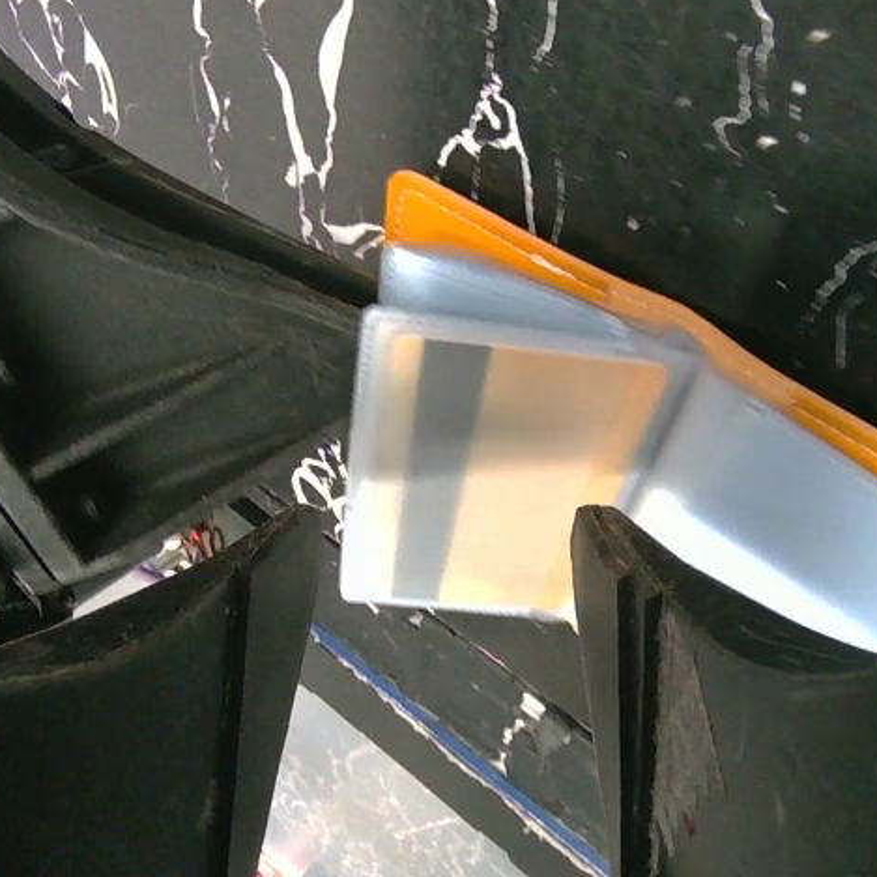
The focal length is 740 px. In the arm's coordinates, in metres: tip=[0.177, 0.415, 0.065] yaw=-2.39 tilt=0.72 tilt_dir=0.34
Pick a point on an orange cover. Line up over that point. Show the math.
Orange cover: at (429, 214)
Going straight down, the gripper lands at: (474, 494)
Error right in the image ≈ -0.031 m
Error up in the image ≈ 0.048 m
Image right, in the arm's axes = (cos(yaw), sin(yaw)) = (cos(-2.39), sin(-2.39)) = (-0.731, -0.683)
Image up, in the arm's axes = (-sin(yaw), cos(yaw)) = (0.683, -0.731)
Move = error right × image right + error up × image up = -0.031 × (-0.731, -0.683) + 0.048 × (0.683, -0.731) = (0.055, -0.014) m
Target = tip + move = (0.177, 0.415) + (0.055, -0.014) = (0.232, 0.401) m
Length of the move = √(0.055² + (-0.014)²) = 0.057 m
Lined up before the move (within 0.02 m)? 0.057 ≥ 0.02, so no
